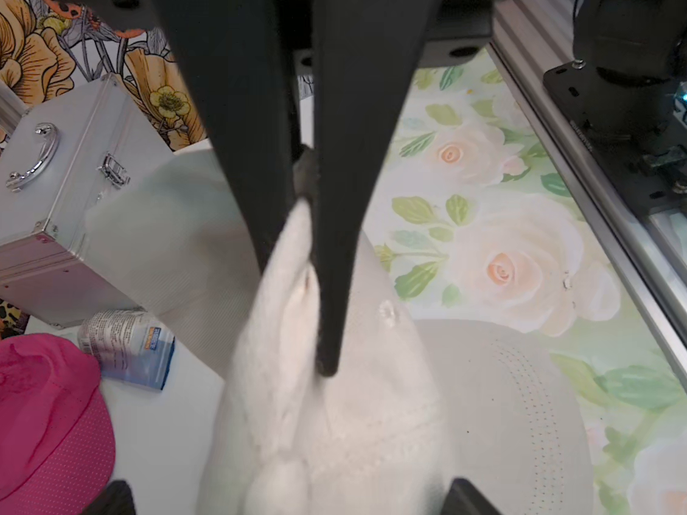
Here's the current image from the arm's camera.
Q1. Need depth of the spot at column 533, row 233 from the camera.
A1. approximately 41.1 cm

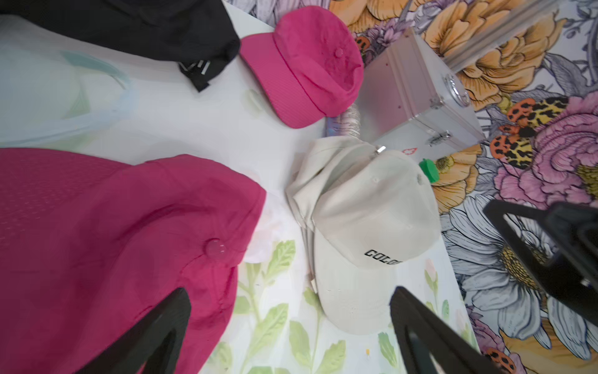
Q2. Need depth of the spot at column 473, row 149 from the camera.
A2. approximately 56.6 cm

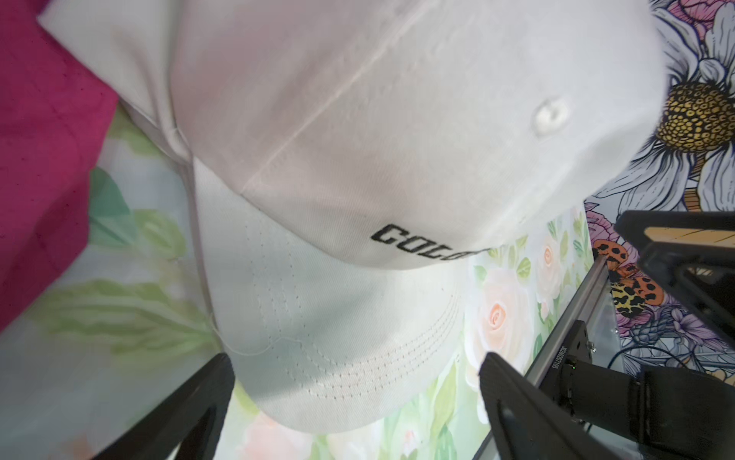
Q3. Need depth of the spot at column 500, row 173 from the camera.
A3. approximately 6.9 cm

